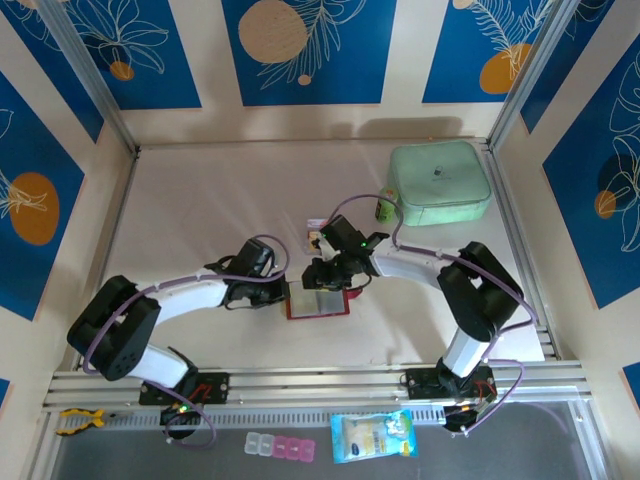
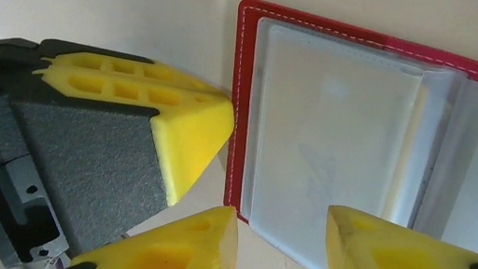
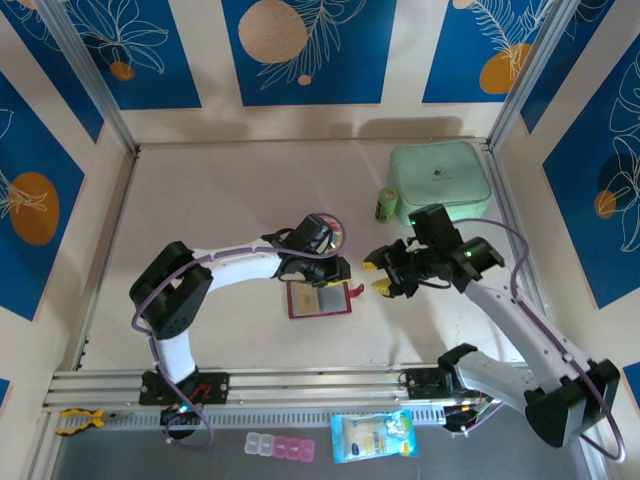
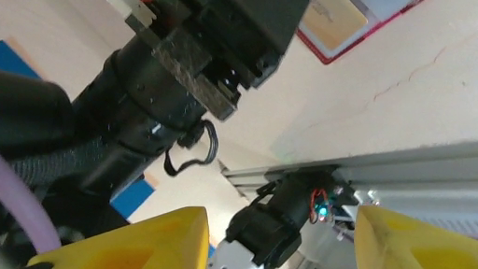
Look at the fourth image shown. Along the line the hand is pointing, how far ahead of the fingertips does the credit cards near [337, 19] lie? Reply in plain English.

Around 215 mm forward.

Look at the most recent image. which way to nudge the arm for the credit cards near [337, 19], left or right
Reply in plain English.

Hmm, right.

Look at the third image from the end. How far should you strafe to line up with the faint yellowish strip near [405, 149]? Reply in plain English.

Probably 37 mm right.

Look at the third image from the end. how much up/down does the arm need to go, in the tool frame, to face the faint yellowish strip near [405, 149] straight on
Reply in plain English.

Jog 8 mm up.

